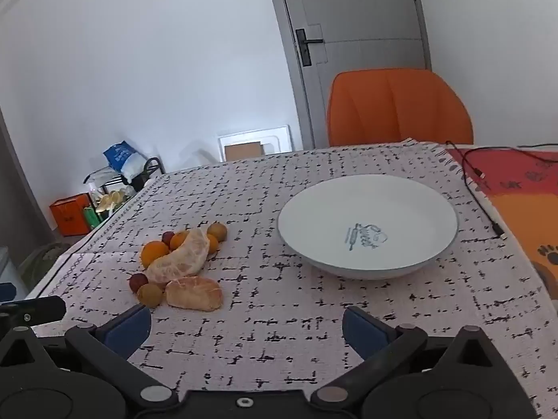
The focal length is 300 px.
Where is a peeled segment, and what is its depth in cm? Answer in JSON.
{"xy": [186, 261], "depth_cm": 34.1}
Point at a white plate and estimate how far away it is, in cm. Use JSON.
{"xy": [356, 226], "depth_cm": 34.9}
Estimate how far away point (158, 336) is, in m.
0.275
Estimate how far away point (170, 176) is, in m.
0.716
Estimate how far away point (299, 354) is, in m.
0.226
